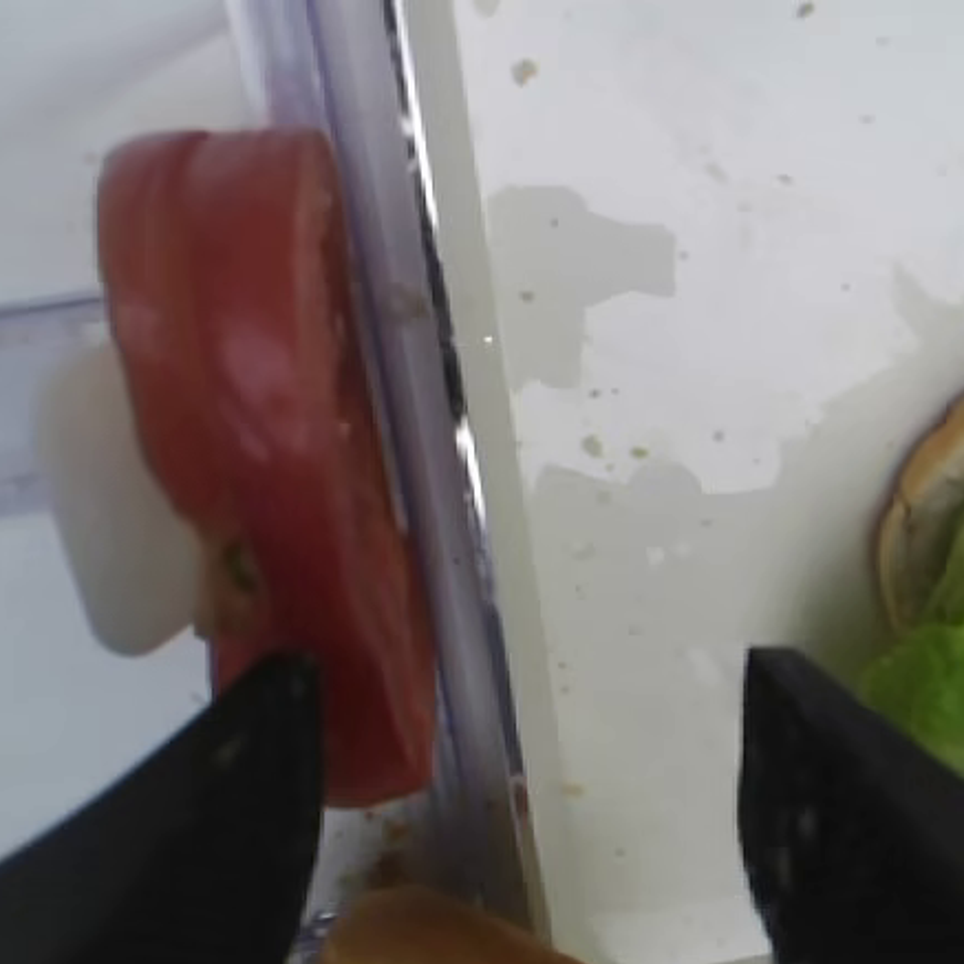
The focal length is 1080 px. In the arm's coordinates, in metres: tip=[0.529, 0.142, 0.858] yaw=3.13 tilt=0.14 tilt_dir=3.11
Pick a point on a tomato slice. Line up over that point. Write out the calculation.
Tomato slice: pixel (221, 226)
Going straight down, the gripper lands at: (468, 479)
Error right in the image ≈ -0.031 m
Error up in the image ≈ 0.053 m
Image right, in the arm's axes = (cos(yaw), sin(yaw)) = (cos(3.13), sin(3.13)) = (-1.000, 0.012)
Image up, in the arm's axes = (-sin(yaw), cos(yaw)) = (-0.012, -1.000)
Move = error right · image right + error up · image up = -0.031 · (-1.000, 0.012) + 0.053 · (-0.012, -1.000) = (0.030, -0.053) m
Target = tip + move = (0.529, 0.142) + (0.030, -0.053) = (0.559, 0.089) m
Distance to move = √(0.030² + (-0.053)²) = 0.061 m
Lined up before moving (within 0.02 m)? 0.061 ≥ 0.02, so no
